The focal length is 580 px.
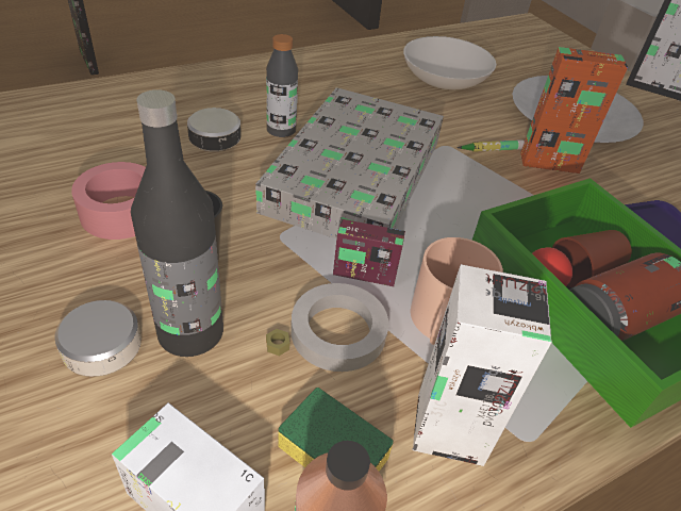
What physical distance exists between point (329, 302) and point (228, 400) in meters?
0.173

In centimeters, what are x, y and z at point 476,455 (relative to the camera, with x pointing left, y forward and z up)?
(-13.5, 58.0, -19.8)

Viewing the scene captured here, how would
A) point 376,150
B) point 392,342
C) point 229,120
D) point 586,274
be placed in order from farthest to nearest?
point 229,120 > point 376,150 > point 586,274 > point 392,342

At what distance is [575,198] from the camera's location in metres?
0.847

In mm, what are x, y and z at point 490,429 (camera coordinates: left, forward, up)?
(-140, 545, -163)

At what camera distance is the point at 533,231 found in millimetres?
853

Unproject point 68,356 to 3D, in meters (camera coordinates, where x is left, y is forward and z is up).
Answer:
(0.283, 0.608, -0.105)

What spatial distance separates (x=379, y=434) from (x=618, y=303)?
317 millimetres

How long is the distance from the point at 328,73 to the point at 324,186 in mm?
445

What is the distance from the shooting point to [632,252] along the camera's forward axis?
80.6 cm

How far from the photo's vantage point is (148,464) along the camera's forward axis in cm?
48.4

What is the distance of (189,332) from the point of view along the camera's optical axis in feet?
2.063

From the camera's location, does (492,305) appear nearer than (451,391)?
Yes

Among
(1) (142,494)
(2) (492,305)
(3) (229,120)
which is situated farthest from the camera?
(3) (229,120)

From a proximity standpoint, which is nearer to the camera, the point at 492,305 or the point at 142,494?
the point at 492,305

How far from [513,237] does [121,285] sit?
1.619ft

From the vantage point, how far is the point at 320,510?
1.354ft

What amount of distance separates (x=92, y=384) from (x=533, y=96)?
37.44 inches

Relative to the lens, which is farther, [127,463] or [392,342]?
[392,342]

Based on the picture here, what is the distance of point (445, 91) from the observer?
115.7cm

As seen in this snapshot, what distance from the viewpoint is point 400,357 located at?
2.239 ft

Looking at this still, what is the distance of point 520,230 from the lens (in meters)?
0.834

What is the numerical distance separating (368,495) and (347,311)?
1.072ft
